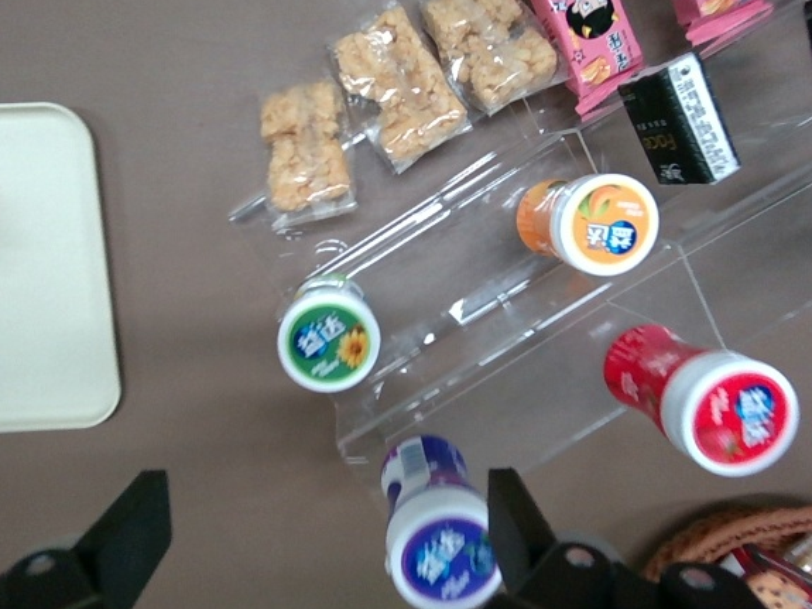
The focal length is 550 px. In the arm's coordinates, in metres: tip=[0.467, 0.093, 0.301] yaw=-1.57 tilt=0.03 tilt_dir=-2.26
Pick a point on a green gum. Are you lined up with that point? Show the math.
Green gum: pixel (328, 344)
Where the gripper would land: (345, 349)
Offset right in the picture ~ -0.009 m
Offset up in the picture ~ 0.003 m
Picture right, in the arm's axes = (cos(yaw), sin(yaw)) = (cos(-1.57), sin(-1.57)) = (0.001, -1.000)
Picture up, in the arm's axes = (-sin(yaw), cos(yaw)) = (1.000, 0.001)
Move = offset right * picture right + offset up * picture up = -0.009 * (0.001, -1.000) + 0.003 * (1.000, 0.001) = (0.003, 0.009) m
Goal = tip + move = (0.467, 0.093) + (0.003, 0.009) = (0.470, 0.102) m
Length of the move = sqrt(0.003**2 + 0.009**2) = 0.009 m
Lined up (within 0.02 m)? 0.009 < 0.02, so yes
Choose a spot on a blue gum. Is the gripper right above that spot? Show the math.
Blue gum: pixel (439, 541)
Where the gripper would land: (345, 349)
Offset right in the picture ~ 0.042 m
Offset up in the picture ~ -0.075 m
Picture right, in the arm's axes = (cos(yaw), sin(yaw)) = (cos(-1.57), sin(-1.57)) = (0.001, -1.000)
Picture up, in the arm's axes = (-sin(yaw), cos(yaw)) = (1.000, 0.001)
Move = offset right * picture right + offset up * picture up = 0.042 * (0.001, -1.000) + (-0.075) * (1.000, 0.001) = (-0.075, -0.042) m
Goal = tip + move = (0.467, 0.093) + (-0.075, -0.042) = (0.392, 0.051) m
Length of the move = sqrt((-0.075)**2 + (-0.042)**2) = 0.086 m
Lined up (within 0.02 m)? 0.086 >= 0.02, so no
